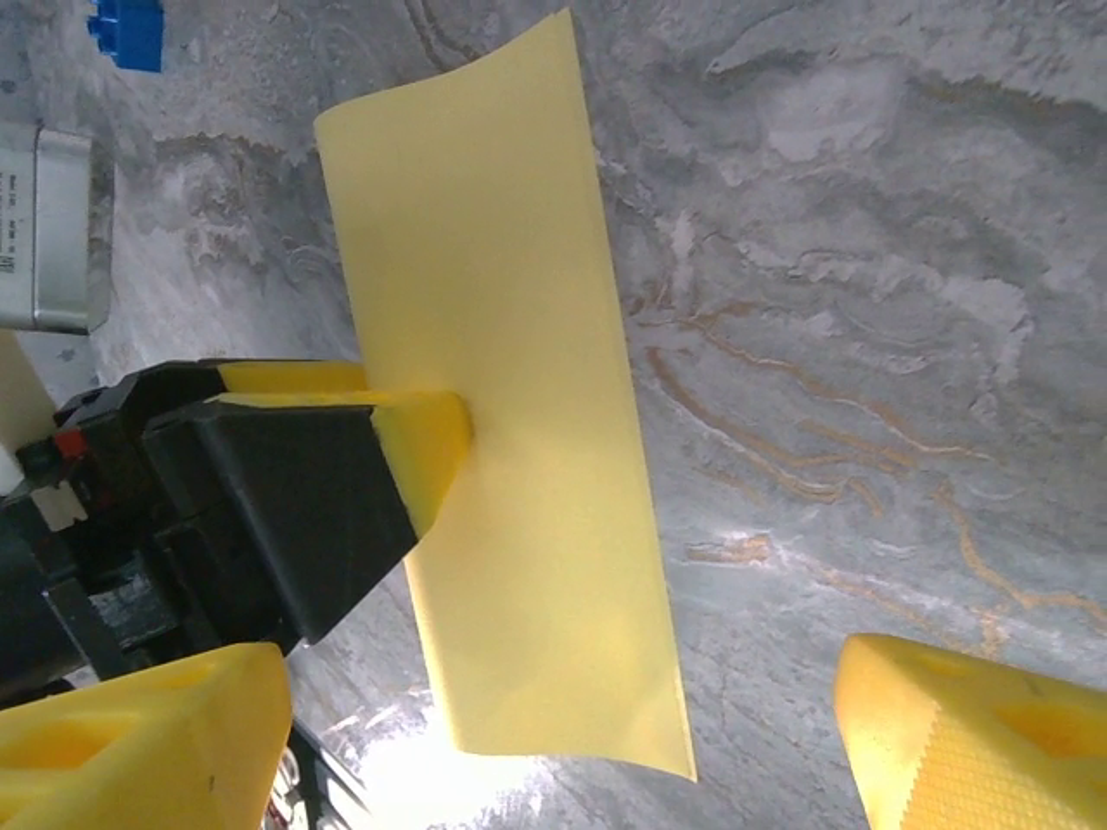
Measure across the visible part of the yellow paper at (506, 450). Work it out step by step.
True size ≈ 21.1 cm
Edge pixels: (444, 76), (557, 753)
Size in the image = √((557 − 444)² + (753 − 76)²) = 686 px
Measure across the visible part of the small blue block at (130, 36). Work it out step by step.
True size ≈ 3.4 cm
Edge pixels: (90, 36), (161, 36)
Size in the image = 161 − 90 = 71 px
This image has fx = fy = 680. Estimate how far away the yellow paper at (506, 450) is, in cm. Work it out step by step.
Depth = focal length × true size / size in the image = 680 × 21.1 / 686 = 20.9 cm
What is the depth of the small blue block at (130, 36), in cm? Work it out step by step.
Depth = focal length × true size / size in the image = 680 × 3.4 / 71 = 32.6 cm
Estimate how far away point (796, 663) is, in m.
0.149
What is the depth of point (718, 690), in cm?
16.6
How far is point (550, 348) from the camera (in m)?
0.182
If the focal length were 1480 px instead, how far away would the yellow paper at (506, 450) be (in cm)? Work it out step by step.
Depth = focal length × true size / size in the image = 1480 × 21.1 / 686 = 45.5 cm
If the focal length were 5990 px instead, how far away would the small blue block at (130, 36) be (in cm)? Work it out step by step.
Depth = focal length × true size / size in the image = 5990 × 3.4 / 71 = 286.8 cm
